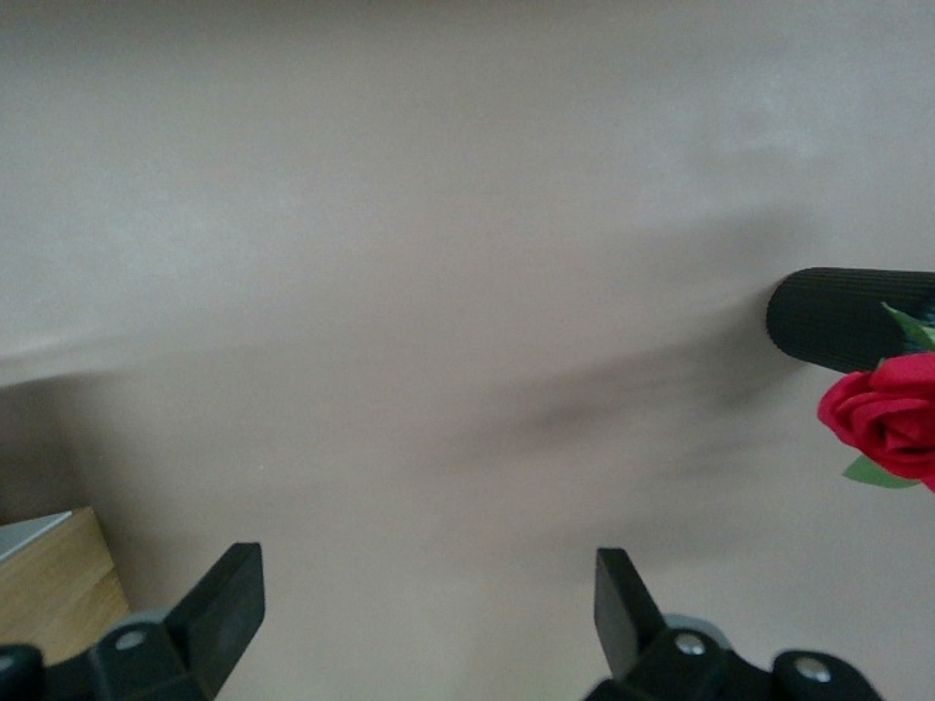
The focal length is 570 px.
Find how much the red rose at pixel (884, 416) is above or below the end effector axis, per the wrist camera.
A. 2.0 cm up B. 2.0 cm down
A
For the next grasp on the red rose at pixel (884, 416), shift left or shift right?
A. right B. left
A
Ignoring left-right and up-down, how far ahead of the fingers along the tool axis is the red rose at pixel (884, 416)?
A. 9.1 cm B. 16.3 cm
A
